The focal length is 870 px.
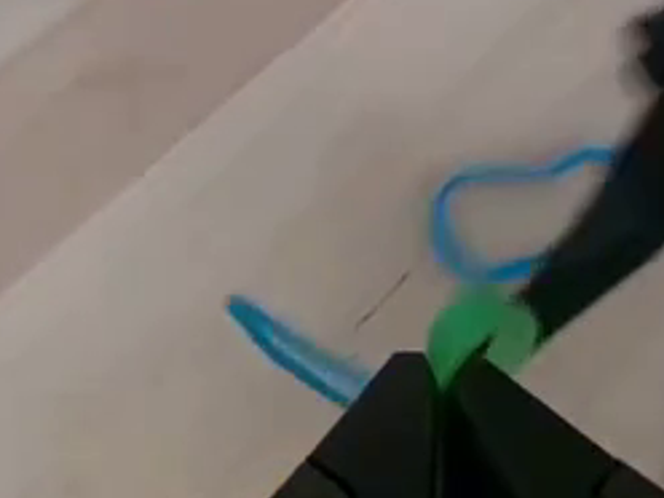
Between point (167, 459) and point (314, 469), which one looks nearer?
point (314, 469)

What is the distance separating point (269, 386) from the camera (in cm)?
24.8

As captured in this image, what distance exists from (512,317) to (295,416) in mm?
109

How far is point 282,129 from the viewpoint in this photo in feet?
0.838

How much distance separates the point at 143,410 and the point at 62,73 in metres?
0.098

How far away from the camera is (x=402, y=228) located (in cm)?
25.9

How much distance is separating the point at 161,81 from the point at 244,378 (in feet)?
0.291

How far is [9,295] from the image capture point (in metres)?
0.237

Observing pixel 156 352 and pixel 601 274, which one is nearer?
pixel 601 274

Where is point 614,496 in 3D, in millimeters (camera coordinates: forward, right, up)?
(68, 22, -19)

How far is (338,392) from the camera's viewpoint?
0.251m

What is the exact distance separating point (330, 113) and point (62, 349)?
0.102 meters

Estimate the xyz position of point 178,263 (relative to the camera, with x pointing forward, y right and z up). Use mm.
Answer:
(246, -44, -4)

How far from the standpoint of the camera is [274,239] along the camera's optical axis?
0.827 ft

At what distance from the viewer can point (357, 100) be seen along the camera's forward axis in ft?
0.855

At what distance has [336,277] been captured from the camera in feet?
0.834

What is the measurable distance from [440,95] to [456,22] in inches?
0.94

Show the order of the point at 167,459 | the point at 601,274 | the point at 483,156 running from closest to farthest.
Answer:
the point at 601,274
the point at 167,459
the point at 483,156

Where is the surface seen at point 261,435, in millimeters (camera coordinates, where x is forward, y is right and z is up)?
(246, -20, -53)

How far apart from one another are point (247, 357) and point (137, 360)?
1.21 inches

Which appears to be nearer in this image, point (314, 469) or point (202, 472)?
point (314, 469)

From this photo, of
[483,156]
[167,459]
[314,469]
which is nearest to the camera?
[314,469]

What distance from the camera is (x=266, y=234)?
252mm
